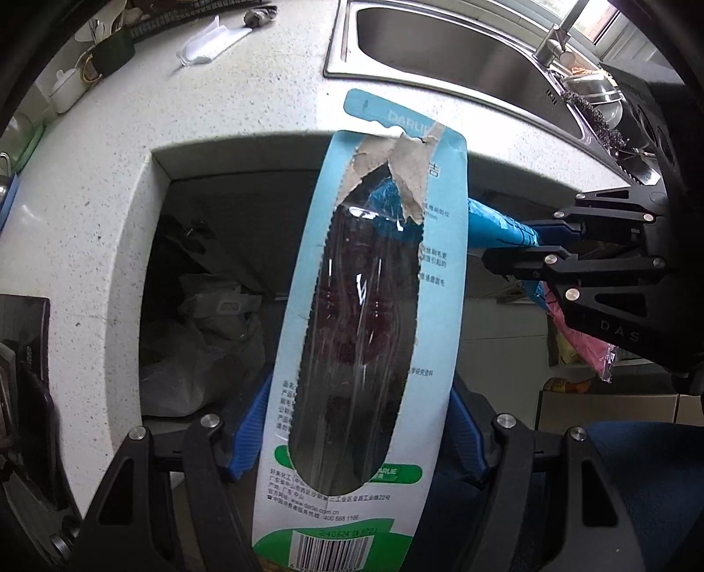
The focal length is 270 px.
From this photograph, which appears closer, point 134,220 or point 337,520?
point 337,520

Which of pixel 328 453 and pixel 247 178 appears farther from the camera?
pixel 247 178

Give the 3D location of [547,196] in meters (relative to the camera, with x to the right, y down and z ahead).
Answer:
(0.225, -0.116, 0.240)

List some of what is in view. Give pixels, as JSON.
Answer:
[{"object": "speckled countertop", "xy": [110, 246]}]

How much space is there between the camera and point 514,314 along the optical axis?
1019 millimetres

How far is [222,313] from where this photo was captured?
0.634 meters

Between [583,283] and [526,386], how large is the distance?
115.7 centimetres

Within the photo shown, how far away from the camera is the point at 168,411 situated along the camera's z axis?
1.300ft

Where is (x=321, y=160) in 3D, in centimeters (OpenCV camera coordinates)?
(-2.9, -11.8, 21.4)

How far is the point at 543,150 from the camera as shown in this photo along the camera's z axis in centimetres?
20.6

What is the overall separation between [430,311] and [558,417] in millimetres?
1283

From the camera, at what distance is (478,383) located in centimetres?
94.2

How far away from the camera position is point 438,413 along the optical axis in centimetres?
8.8

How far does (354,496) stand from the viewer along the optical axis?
8.2 cm

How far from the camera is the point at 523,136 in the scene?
0.205 m

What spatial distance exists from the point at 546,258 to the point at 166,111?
33.0cm

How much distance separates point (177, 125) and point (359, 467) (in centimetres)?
28.2

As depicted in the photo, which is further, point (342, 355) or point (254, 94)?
point (254, 94)
